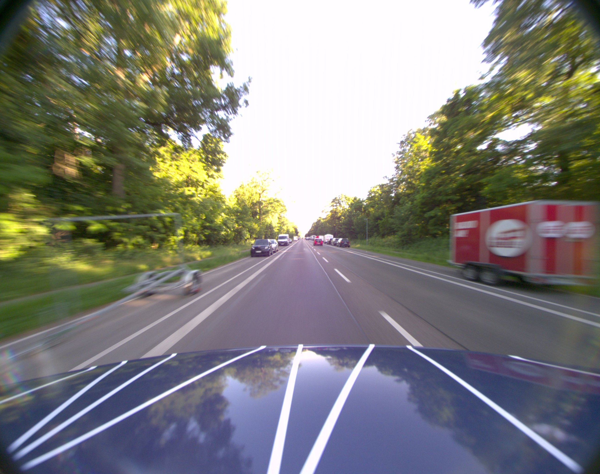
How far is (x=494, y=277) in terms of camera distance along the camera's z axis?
6.61m

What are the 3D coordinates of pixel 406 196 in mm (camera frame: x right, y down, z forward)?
(18020, -7317, 36125)

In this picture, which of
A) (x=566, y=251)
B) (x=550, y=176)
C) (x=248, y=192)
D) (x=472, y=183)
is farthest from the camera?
(x=248, y=192)

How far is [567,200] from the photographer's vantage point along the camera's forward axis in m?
14.5

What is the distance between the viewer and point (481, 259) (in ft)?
24.2

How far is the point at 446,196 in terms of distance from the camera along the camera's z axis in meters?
20.8

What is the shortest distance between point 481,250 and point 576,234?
2.12m

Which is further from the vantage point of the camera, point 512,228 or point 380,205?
point 380,205

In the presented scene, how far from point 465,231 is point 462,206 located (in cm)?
1757

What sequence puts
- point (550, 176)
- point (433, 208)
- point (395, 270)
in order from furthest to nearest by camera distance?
1. point (433, 208)
2. point (550, 176)
3. point (395, 270)

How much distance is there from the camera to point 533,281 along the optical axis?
5.71 metres

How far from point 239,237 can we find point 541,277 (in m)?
34.7

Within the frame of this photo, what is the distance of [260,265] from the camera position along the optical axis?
13.2 meters

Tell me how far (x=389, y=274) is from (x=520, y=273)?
14.0 ft

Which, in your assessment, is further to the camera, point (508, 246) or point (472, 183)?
point (472, 183)

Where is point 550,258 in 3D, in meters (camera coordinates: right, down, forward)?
(6.70, 0.52, 5.66)

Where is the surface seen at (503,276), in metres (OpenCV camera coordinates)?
(6.22, 1.13, 6.47)

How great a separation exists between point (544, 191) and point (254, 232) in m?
39.7

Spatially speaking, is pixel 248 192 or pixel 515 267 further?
pixel 248 192

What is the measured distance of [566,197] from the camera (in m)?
14.4

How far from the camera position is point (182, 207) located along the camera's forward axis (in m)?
17.8

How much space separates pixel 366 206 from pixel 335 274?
53930 mm

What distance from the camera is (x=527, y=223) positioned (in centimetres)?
592
